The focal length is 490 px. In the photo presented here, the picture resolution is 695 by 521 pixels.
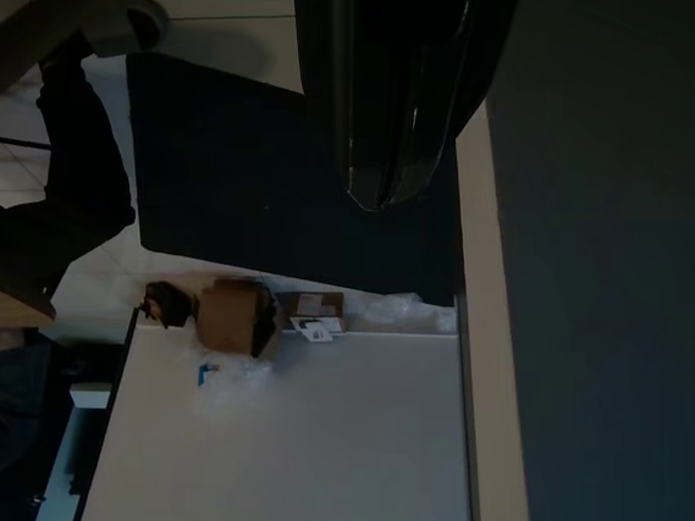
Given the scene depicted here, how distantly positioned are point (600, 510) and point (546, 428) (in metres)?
0.05

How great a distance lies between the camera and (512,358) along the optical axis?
0.31 metres

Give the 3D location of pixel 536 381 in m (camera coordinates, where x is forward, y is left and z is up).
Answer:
(0.300, -0.116, -0.074)

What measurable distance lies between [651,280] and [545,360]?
0.09 meters

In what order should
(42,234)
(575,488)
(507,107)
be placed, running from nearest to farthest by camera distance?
(575,488)
(507,107)
(42,234)

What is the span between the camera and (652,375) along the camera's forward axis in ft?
0.97

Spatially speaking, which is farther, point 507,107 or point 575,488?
point 507,107

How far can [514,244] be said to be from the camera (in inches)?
13.50

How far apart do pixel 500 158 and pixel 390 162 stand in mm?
320

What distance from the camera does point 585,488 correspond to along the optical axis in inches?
10.70

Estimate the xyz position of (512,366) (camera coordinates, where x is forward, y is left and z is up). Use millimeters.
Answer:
(308, -104, -67)

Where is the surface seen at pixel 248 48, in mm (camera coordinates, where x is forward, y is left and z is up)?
(956, 194, 417)

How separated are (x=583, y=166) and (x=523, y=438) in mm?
204

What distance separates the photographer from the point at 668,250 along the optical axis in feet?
1.08

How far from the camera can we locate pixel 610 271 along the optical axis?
1.074ft

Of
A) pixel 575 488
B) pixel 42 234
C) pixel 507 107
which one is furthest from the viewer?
pixel 42 234

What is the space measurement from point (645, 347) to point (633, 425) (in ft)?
0.16

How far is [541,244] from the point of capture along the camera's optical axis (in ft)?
1.12

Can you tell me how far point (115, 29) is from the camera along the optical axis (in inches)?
35.82

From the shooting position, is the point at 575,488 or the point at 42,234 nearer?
the point at 575,488

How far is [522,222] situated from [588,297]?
0.07 meters

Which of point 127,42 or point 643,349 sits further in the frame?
point 127,42

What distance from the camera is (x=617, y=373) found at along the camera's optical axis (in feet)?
0.98
